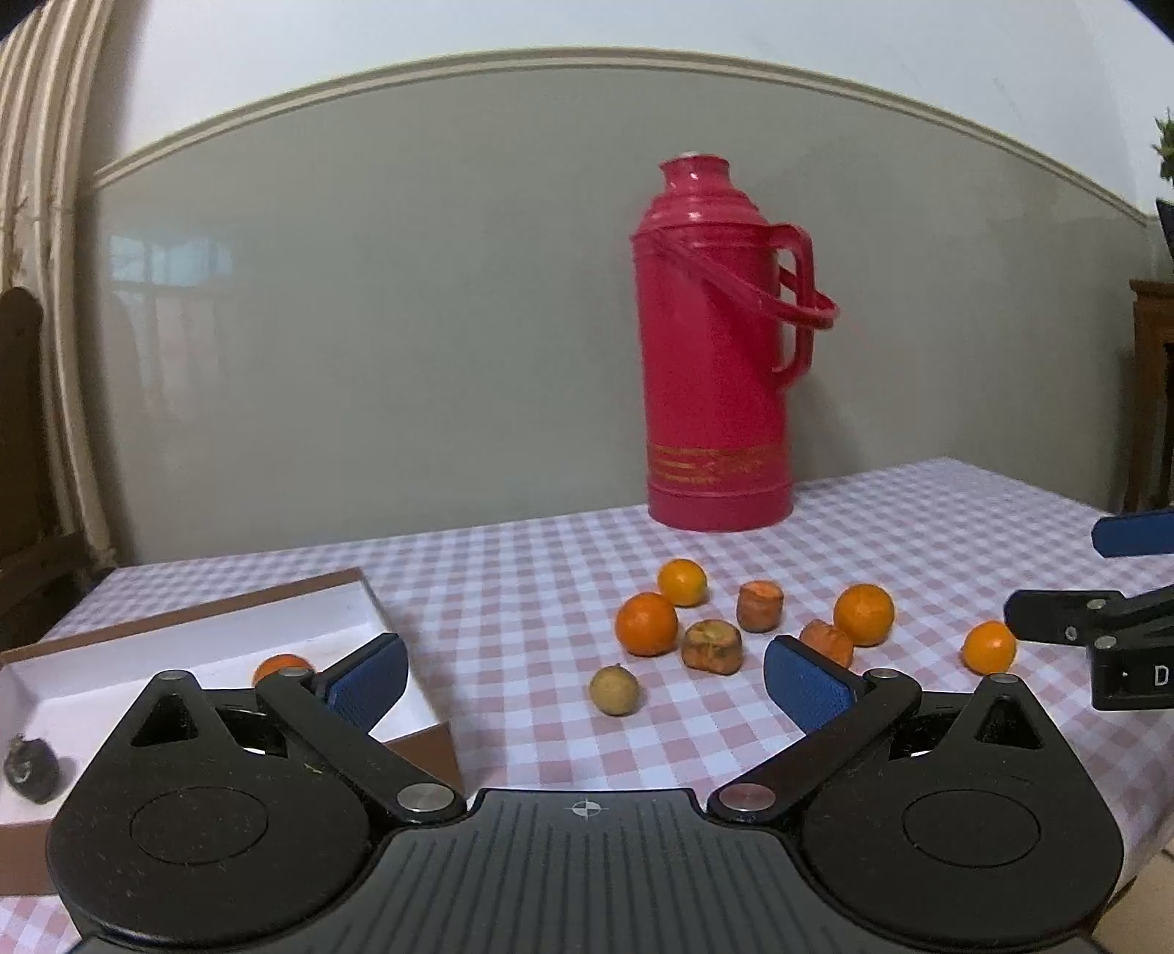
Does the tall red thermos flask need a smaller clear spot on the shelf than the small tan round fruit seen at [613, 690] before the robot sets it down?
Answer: no
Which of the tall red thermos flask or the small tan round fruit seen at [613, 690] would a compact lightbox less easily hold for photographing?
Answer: the tall red thermos flask
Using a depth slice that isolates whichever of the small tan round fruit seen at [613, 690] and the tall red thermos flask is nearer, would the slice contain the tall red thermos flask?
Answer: no
